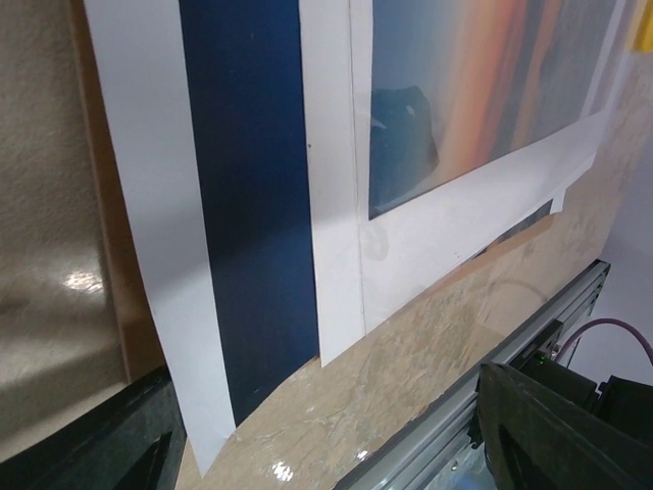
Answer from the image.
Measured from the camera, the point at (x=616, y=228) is 23 in away.
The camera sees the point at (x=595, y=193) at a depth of 15 in.
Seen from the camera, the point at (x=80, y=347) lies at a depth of 3 in.
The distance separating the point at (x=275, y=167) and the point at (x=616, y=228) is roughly 26 in.
